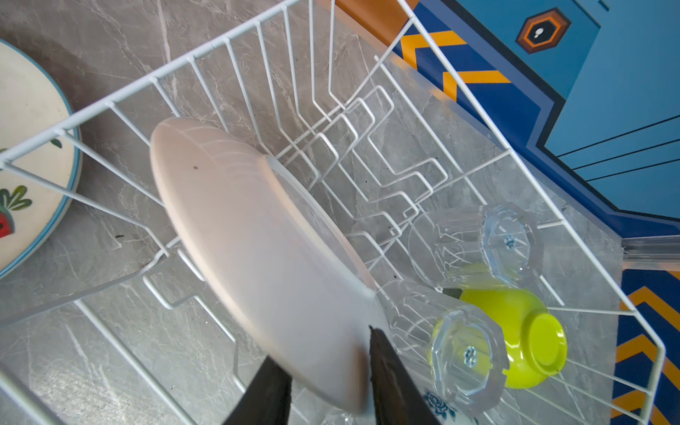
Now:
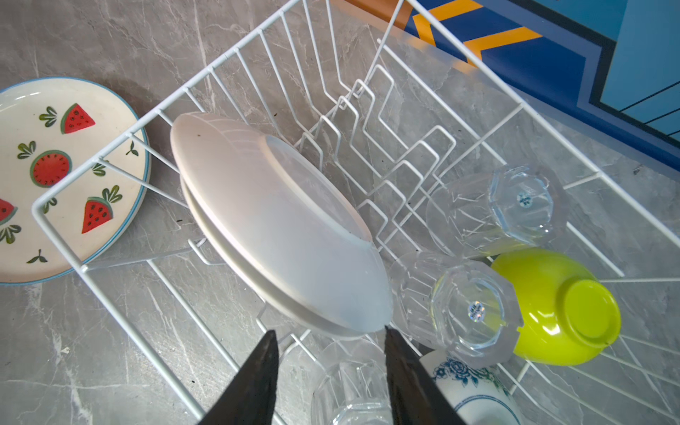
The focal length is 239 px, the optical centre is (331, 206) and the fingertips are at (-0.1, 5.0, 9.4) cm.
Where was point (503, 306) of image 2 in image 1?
[492, 349]
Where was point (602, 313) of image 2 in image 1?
[554, 343]
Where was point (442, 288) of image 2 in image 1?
[441, 334]
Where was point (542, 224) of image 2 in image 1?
[521, 266]
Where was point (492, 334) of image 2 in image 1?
[482, 378]
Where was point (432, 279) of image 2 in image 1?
[423, 320]
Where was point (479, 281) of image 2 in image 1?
[474, 326]
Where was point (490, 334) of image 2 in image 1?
[481, 379]
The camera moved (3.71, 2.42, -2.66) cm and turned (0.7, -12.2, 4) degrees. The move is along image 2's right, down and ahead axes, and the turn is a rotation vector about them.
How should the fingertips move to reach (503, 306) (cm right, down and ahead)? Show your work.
In image 1: (492, 349)
Lens distortion: small
Corrected for the turn = (492, 349) rotated by (-0.7, 12.2, -4) degrees = (595, 367)
Shift in x = 595 - 503 = 92 px
Pixels from centre = 595 - 331 = 264 px
Depth = (focal length * move right - pixels from centre * move ahead) / shift = (239 * 3.71 - 264 * (-2.66)) / 92 = (886.69 - (-702.24)) / 92 = 1588.93 / 92 = 17.3 cm
Right of the camera ~ 12.5 cm
Down from the camera ~ 6.8 cm
Offset = (right, down, depth) - fingertips = (12.5, 6.8, 17.3) - (-0.1, 5.0, 9.4) = (12.6, 1.8, 7.9) cm
Between the fingers? no
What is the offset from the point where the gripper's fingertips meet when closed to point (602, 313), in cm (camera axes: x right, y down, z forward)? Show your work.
In image 1: (554, 343)
Lens distortion: small
Corrected for the turn = (554, 343) rotated by (-0.7, 12.2, -4) degrees = (691, 365)
Shift in x = 691 - 602 = 89 px
Pixels from centre = 691 - 331 = 360 px
Depth = (focal length * move right - pixels from centre * move ahead) / shift = (239 * 3.71 - 360 * (-2.66)) / 89 = (886.69 - (-957.6)) / 89 = 1844.29 / 89 = 20.7 cm
Right of the camera ~ 23.6 cm
Down from the camera ~ 8.7 cm
Offset = (right, down, depth) - fingertips = (23.6, 8.7, 20.7) - (-0.1, 5.0, 9.4) = (23.7, 3.7, 11.3) cm
Between the fingers? no
